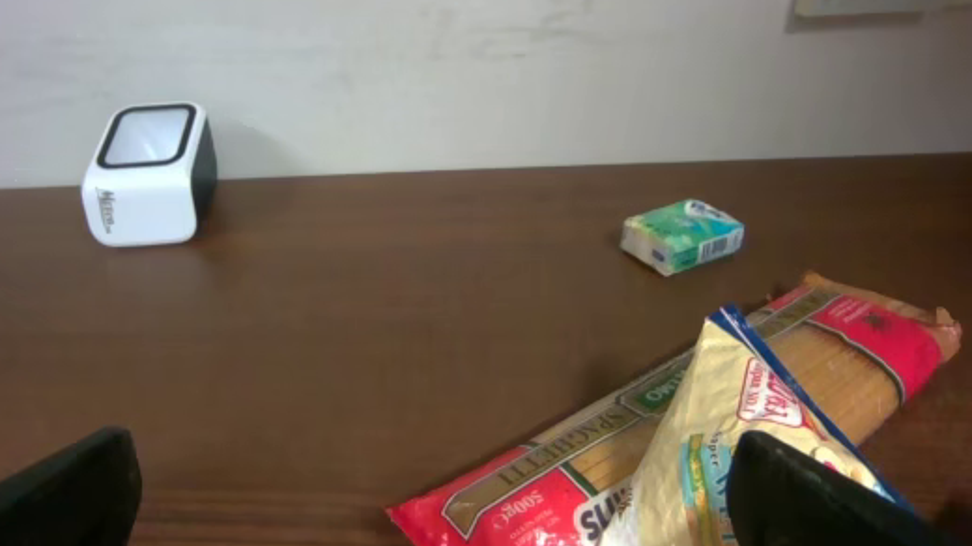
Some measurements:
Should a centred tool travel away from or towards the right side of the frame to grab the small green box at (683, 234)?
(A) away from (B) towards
B

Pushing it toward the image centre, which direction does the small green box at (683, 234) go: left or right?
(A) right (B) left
B

